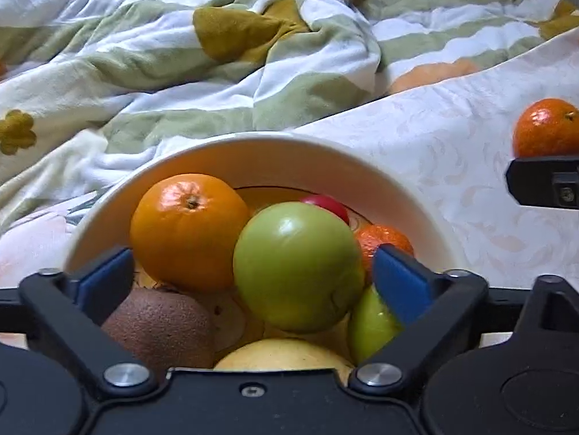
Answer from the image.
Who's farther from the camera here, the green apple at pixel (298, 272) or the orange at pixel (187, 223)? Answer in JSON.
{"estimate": "orange"}
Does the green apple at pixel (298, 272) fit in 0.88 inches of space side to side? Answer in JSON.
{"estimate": false}
